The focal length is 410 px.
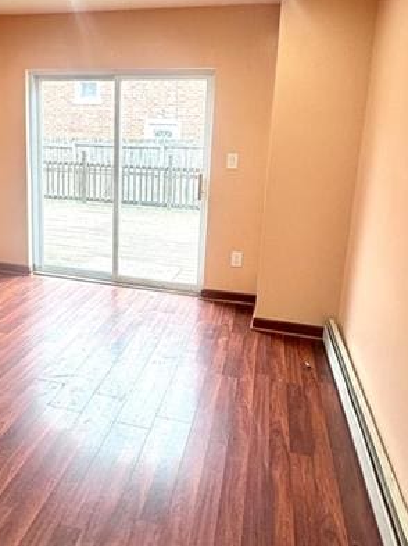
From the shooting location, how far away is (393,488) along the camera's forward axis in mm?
1728

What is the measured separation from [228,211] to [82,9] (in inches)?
83.2

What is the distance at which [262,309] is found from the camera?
3233 millimetres

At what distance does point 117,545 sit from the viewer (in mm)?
1576

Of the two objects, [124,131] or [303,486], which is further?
[124,131]

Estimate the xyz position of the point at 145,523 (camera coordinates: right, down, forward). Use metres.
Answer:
(-0.24, 0.91, 1.67)

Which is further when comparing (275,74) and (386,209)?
(275,74)

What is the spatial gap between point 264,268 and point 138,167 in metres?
1.51

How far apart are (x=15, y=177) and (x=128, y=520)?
10.3 ft

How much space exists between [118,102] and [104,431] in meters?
2.64

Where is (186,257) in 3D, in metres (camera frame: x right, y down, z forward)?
(-0.21, -0.21, 4.31)

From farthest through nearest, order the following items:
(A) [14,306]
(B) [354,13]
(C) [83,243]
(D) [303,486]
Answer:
(C) [83,243] > (A) [14,306] > (B) [354,13] > (D) [303,486]

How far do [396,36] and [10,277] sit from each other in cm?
371

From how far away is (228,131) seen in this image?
3245mm

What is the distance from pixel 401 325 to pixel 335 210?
4.32 feet

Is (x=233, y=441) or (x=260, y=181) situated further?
(x=260, y=181)

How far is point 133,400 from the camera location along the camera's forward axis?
91.5 inches

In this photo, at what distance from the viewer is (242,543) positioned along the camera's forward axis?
165 cm

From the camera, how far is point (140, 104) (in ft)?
11.2

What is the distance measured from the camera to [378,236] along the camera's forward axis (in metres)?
2.22

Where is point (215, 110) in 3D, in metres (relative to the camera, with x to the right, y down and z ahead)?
(0.08, -1.35, 3.19)

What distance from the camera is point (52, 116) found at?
3.59 m

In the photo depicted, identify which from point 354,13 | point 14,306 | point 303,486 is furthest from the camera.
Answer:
point 14,306
